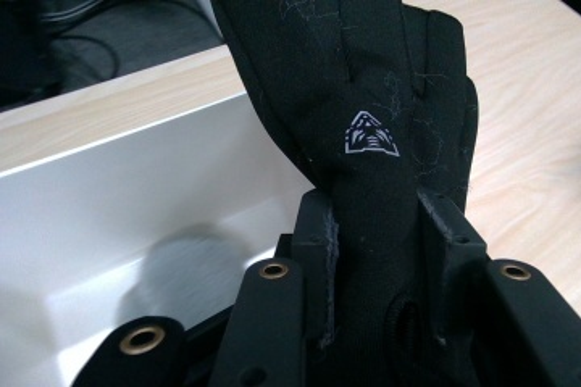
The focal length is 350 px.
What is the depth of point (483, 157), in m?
0.405
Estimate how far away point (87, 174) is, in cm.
21.2
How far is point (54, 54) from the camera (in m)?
1.313
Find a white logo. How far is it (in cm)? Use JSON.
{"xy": [367, 136], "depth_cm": 9.5}
